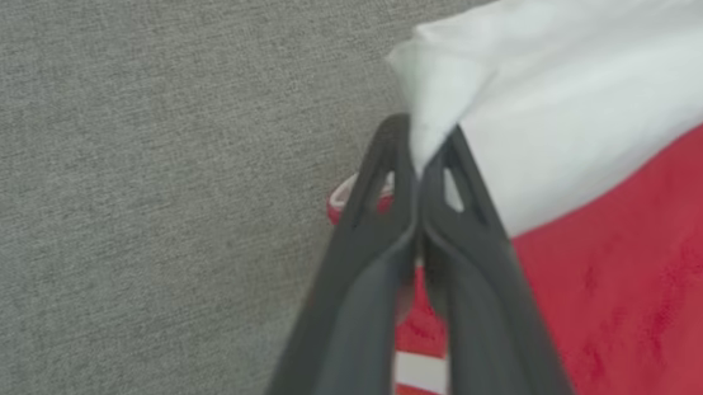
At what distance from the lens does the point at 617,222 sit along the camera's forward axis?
0.220 m

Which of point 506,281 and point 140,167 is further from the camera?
point 140,167

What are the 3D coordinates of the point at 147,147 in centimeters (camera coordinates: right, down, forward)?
(-6.8, -1.7, 21.3)

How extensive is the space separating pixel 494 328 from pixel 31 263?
17.5 centimetres

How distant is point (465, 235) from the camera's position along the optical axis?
0.258 ft

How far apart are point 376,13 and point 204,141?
0.080 meters

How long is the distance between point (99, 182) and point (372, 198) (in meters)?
0.148

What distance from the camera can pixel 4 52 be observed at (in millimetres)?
217

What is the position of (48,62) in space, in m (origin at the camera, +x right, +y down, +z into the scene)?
(-0.105, -0.047, 0.217)

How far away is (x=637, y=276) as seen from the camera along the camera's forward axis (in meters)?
0.217

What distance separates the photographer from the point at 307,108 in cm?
22.1

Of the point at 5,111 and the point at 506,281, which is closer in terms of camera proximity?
the point at 506,281

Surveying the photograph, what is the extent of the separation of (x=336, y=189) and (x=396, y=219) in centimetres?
13.0

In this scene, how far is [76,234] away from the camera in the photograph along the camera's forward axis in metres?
0.205

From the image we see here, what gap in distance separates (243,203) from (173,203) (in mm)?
22

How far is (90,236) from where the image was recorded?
0.205m

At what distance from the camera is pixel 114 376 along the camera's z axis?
0.650 ft

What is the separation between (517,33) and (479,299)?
2.54 inches

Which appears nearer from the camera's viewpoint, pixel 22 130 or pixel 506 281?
pixel 506 281

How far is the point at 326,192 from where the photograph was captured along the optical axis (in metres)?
0.214

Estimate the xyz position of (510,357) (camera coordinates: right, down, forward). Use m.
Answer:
(0.017, 0.016, 0.067)
